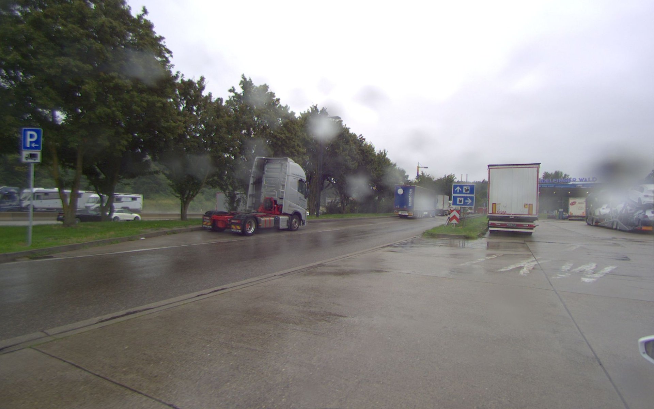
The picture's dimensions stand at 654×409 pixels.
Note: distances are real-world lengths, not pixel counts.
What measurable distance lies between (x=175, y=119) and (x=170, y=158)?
4.92 metres

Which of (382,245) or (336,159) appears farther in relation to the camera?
(336,159)

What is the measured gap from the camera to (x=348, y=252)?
401 inches

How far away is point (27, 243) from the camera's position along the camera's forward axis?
29.8 feet

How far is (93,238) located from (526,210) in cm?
2028

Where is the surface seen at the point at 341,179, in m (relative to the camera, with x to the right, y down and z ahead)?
(1.26, -2.82, 35.68)

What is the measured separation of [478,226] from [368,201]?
105 feet

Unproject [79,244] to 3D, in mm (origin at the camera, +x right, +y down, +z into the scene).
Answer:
(-7590, 1103, 10202)

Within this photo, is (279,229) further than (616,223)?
No

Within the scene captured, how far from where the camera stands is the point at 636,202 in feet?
83.9

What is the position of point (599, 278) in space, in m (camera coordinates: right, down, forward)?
(5.78, 1.47, 7.18)

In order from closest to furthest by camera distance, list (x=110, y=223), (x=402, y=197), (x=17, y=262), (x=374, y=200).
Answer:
1. (x=17, y=262)
2. (x=110, y=223)
3. (x=402, y=197)
4. (x=374, y=200)

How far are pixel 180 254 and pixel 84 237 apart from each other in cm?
410

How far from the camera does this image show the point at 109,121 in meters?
14.3

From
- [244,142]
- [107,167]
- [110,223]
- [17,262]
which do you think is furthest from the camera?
[244,142]

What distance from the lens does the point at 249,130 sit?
68.0ft

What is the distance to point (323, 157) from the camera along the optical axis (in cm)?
3122

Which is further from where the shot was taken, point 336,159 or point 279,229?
point 336,159

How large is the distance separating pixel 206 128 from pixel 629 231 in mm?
31097

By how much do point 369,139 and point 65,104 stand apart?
41.1 m

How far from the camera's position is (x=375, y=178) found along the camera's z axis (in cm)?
4631

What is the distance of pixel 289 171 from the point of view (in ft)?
60.5

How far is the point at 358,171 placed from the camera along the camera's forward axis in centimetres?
3888
